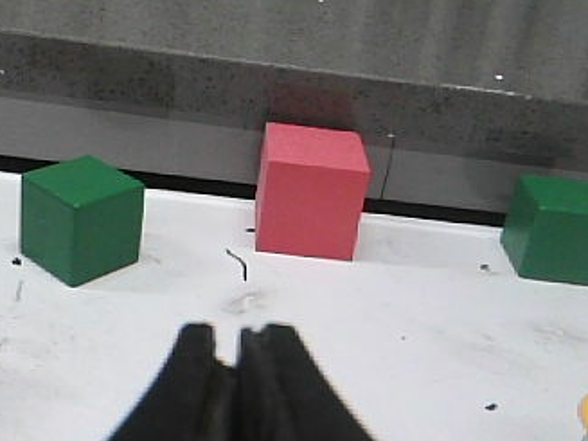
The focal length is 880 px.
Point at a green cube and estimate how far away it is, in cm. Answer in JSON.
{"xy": [80, 225], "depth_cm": 45.1}
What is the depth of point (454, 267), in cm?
53.7
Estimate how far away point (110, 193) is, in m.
0.460
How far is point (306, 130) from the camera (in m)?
0.546
